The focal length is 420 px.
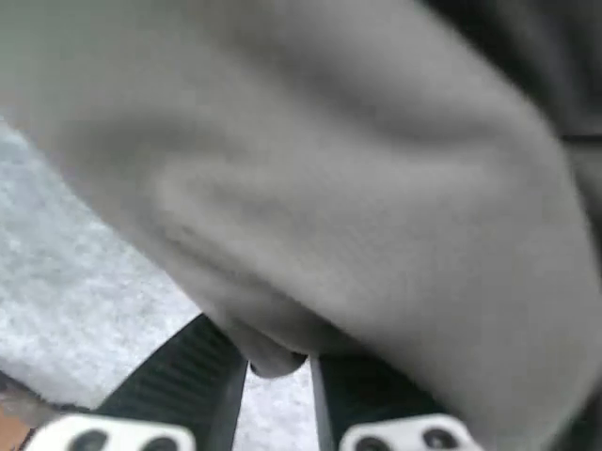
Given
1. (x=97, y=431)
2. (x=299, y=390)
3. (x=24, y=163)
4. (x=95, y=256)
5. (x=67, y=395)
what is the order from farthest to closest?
(x=67, y=395), (x=299, y=390), (x=95, y=256), (x=24, y=163), (x=97, y=431)

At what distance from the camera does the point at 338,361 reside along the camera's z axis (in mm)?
101

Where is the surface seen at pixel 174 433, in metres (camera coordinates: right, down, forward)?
(-0.024, 0.037, 0.075)

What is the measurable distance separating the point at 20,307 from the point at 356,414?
135 millimetres

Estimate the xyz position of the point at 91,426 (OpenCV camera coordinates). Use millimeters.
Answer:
(-38, 34, 73)

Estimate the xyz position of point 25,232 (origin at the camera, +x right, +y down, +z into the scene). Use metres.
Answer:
(-0.084, 0.002, 0.126)

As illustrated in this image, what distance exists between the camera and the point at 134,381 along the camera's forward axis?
88 mm

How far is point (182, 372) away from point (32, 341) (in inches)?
4.58

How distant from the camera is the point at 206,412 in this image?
83 mm

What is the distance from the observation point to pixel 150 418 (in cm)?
7.9

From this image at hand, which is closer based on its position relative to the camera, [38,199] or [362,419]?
[362,419]

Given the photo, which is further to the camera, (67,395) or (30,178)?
(67,395)

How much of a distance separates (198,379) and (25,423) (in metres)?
0.21

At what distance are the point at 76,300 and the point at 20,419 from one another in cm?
13.7

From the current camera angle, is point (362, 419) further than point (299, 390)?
No

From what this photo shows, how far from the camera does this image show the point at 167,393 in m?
0.09

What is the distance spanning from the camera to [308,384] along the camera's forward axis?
0.16 m

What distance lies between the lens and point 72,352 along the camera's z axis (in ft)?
0.57

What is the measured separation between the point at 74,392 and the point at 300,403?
10.9 centimetres

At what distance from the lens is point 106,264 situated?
13.1 cm

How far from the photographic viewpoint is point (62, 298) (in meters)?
0.15

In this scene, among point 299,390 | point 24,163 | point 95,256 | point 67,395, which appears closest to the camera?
point 24,163
